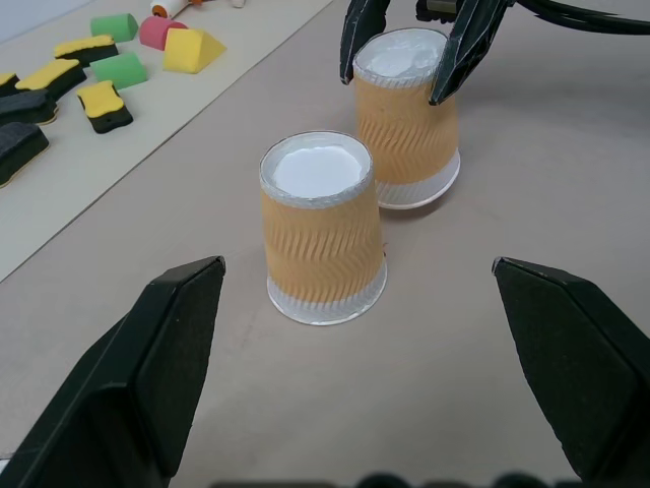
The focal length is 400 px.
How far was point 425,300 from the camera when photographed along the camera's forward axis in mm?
226

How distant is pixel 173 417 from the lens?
0.069 metres

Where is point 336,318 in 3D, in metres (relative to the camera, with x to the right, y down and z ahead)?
(0.006, 0.040, 0.222)

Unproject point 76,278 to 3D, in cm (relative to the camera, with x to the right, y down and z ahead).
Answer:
(-16.1, 2.1, 25.8)

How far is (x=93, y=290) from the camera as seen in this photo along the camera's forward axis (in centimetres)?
25.1

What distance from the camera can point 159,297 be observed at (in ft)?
0.241

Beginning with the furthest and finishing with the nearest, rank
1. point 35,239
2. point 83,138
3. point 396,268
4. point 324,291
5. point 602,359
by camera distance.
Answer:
point 83,138 → point 35,239 → point 396,268 → point 324,291 → point 602,359

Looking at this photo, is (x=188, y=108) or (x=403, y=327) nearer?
(x=403, y=327)

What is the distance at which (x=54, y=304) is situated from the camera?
0.806 feet

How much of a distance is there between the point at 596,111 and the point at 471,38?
0.716ft

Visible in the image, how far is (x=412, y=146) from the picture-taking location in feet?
0.739

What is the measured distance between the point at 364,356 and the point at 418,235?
0.092 metres

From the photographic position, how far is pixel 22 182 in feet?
1.096

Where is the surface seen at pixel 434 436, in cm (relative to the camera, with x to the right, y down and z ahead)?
(4.8, 8.4, 17.6)

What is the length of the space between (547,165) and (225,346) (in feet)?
0.853

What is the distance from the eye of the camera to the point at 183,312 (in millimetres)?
75

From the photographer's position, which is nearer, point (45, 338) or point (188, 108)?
point (45, 338)

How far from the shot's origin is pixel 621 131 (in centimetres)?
31.9

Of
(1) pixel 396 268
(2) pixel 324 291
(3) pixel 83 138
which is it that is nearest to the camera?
(2) pixel 324 291

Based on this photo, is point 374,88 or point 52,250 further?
point 52,250

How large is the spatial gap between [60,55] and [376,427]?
538 millimetres

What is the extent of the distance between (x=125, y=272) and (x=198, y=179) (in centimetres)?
9.6

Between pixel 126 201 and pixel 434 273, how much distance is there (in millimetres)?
232
